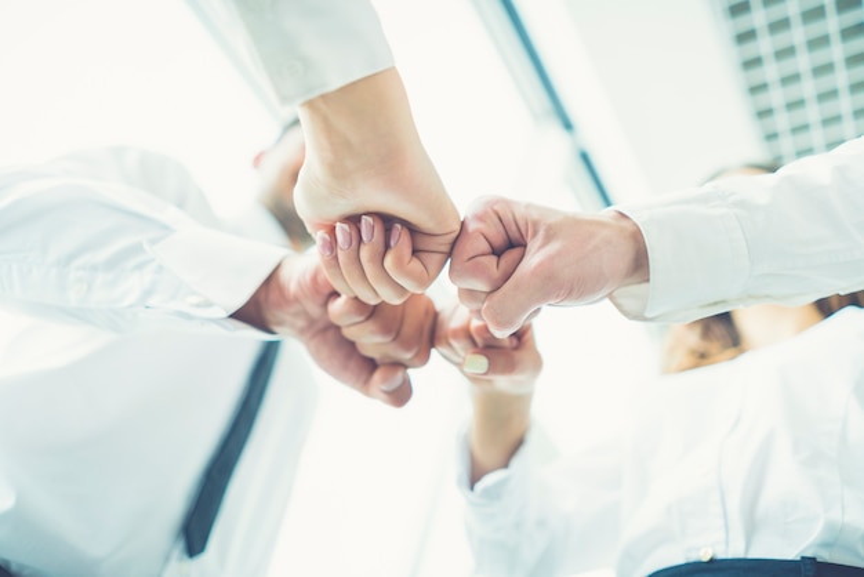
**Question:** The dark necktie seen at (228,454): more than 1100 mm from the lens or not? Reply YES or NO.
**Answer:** NO

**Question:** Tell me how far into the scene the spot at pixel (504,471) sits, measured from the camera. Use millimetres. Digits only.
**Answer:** 704

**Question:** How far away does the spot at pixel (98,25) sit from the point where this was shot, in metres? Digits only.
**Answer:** 0.775

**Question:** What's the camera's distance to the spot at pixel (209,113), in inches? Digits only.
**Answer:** 36.1

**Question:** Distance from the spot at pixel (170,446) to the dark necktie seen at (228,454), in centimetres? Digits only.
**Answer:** 6.0

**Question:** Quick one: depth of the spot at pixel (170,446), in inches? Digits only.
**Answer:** 26.7

